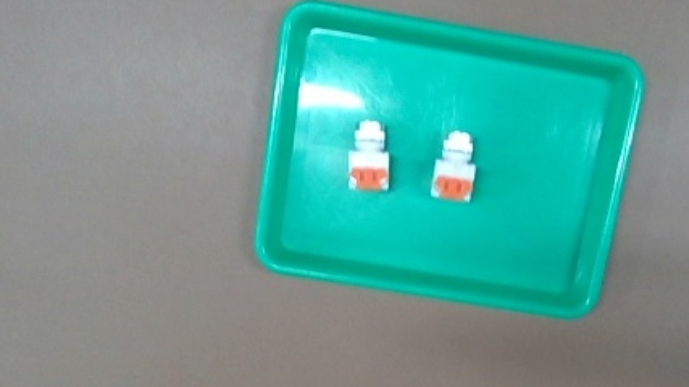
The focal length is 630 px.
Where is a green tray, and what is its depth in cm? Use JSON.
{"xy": [547, 108], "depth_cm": 60.1}
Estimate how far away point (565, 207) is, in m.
0.62
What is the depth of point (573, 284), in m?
0.63
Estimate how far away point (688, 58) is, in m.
0.60
